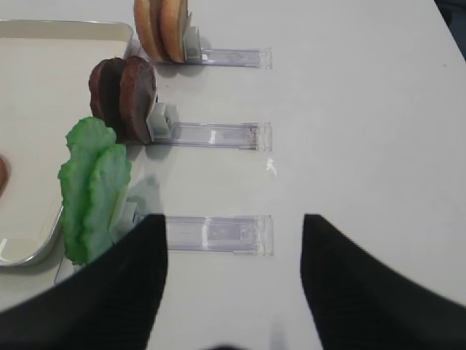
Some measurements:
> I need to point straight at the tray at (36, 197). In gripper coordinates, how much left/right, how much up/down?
0.205 m to the left, 0.101 m down.
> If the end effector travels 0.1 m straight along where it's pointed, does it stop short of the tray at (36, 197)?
Yes.
